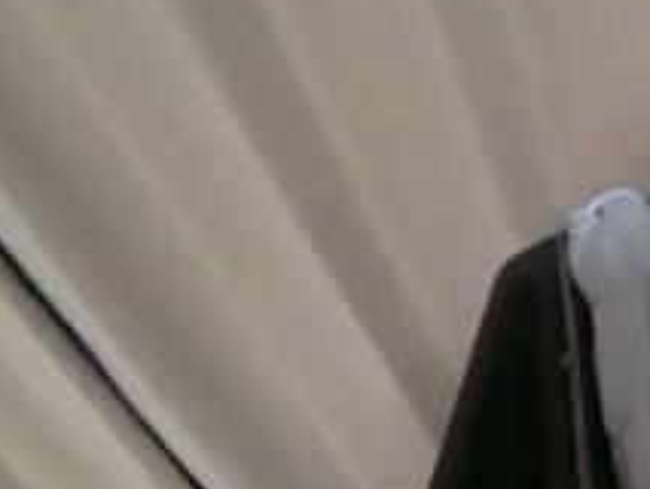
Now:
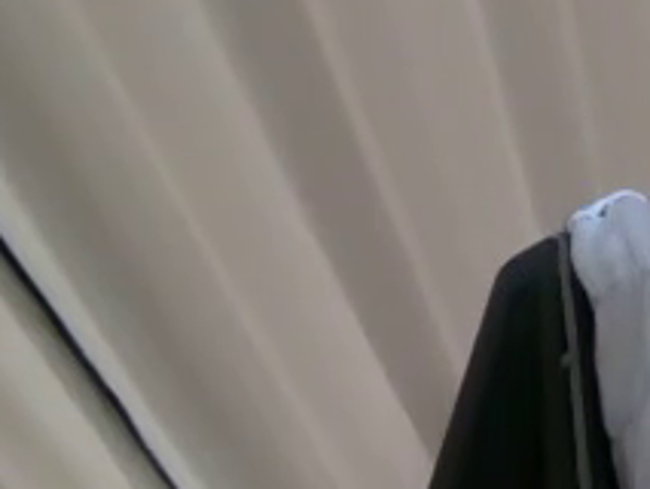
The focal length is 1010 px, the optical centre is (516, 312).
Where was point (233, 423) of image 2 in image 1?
[203, 366]
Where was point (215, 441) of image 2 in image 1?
[187, 385]
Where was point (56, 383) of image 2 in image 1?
[26, 336]
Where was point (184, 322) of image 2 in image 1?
[146, 269]
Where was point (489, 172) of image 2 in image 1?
[431, 99]
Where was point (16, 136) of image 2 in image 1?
out of view
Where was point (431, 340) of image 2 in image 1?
[390, 272]
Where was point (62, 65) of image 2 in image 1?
[1, 19]
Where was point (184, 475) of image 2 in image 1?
[161, 420]
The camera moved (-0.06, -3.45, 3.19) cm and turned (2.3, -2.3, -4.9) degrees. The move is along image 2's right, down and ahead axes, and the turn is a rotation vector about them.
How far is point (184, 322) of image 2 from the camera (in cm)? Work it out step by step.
Same point in image 1: (146, 269)
Lens distortion: small
Without the rotation = (146, 269) rotated by (-2.3, 2.3, 4.9) degrees = (195, 281)
Disparity in y = 281 − 322 = -41 px
Pixels from centre = 281 − 312 = -31 px
Depth = (focal length × move down − pixels from centre × move ahead) ÷ disparity = (1010 × (-3.45) − (-31) × 3.19) ÷ (-41) = (-3484.5 − (-98.89)) ÷ (-41) = -3385.61 ÷ (-41) = 82.6 cm
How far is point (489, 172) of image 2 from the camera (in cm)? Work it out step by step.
Same point in image 1: (431, 99)
Lens distortion: small
Without the rotation = (431, 99) rotated by (-2.3, 2.3, 4.9) degrees = (489, 137)
Disparity in y = 137 − 172 = -35 px
Pixels from centre = 137 − 312 = -175 px
Depth = (focal length × move down − pixels from centre × move ahead) ÷ disparity = (1010 × (-3.45) − (-175) × 3.19) ÷ (-35) = (-3484.5 − (-558.25)) ÷ (-35) = -2926.25 ÷ (-35) = 83.6 cm
